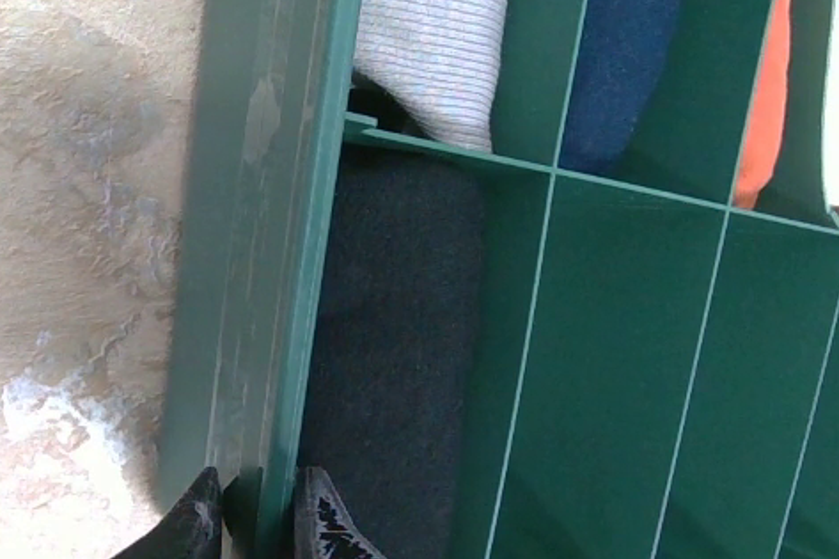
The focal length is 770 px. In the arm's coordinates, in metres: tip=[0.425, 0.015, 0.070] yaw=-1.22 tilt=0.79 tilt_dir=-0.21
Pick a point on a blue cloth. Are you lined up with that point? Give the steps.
Blue cloth: pixel (635, 25)
Where the gripper would land, going straight down: (189, 427)
Error right in the picture ≈ 0.090 m
Error up in the picture ≈ 0.094 m
Picture right, in the arm's axes = (cos(yaw), sin(yaw)) = (cos(-1.22), sin(-1.22)) = (0.344, -0.939)
Picture up, in the arm's axes = (-sin(yaw), cos(yaw)) = (0.939, 0.344)
Move = error right × picture right + error up × picture up = 0.090 × (0.344, -0.939) + 0.094 × (0.939, 0.344) = (0.119, -0.052) m
Goal = tip + move = (0.425, 0.015) + (0.119, -0.052) = (0.544, -0.037) m
Length of the move = √(0.119² + (-0.052)²) = 0.130 m
Lined up (within 0.02 m)? 0.130 ≥ 0.02, so no
